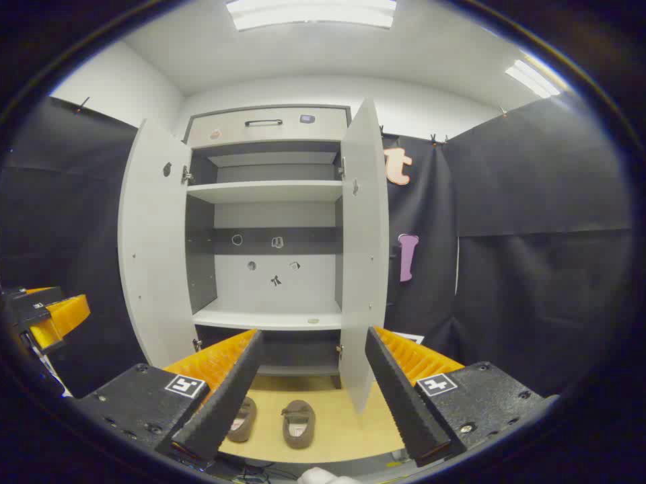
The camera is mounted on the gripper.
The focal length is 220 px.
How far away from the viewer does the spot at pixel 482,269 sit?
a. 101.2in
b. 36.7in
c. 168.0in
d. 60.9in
b
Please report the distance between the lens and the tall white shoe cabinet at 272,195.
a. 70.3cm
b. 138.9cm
a
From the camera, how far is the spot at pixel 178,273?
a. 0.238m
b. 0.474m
b
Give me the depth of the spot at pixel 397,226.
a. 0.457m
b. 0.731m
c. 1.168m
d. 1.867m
c
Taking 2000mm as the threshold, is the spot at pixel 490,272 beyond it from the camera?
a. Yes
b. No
b
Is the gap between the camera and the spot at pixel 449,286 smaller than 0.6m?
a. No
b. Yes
a
